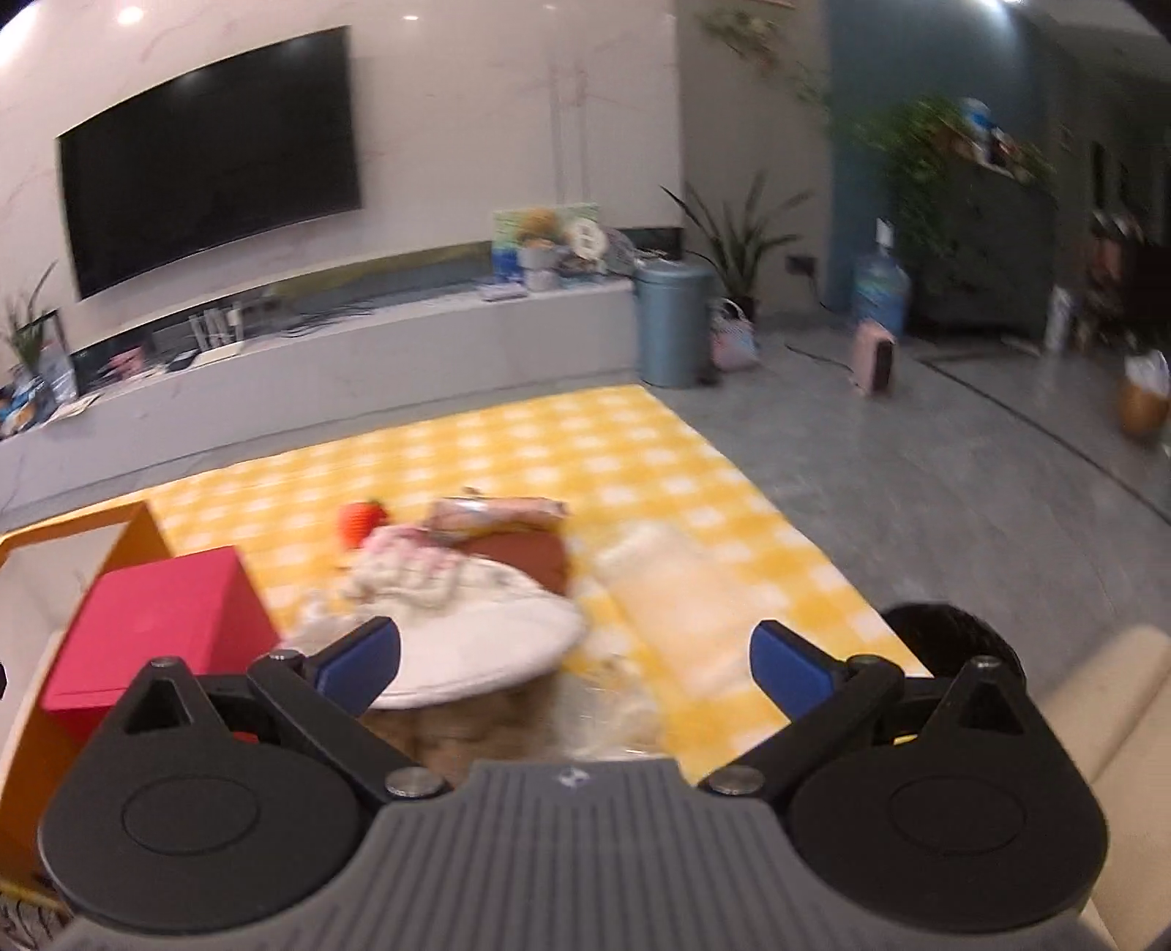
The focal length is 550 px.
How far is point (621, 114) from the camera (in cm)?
161.3
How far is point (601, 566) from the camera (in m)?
0.385
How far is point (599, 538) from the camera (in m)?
0.436
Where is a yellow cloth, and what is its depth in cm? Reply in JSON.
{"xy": [612, 450], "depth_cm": 55.6}
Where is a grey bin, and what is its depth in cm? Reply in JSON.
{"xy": [672, 292], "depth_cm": 155.8}
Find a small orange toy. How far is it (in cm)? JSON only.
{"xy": [359, 519], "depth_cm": 42.4}
